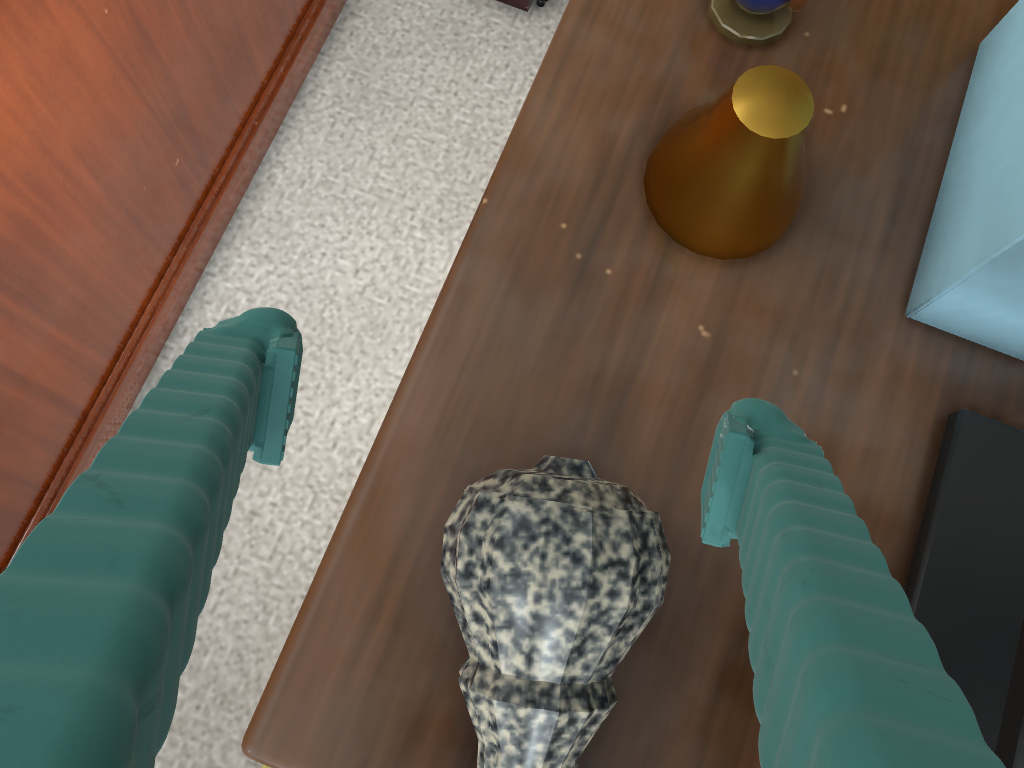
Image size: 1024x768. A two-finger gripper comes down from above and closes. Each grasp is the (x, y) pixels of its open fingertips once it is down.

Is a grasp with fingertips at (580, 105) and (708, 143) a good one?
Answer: No

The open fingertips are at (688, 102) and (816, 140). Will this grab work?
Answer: Yes

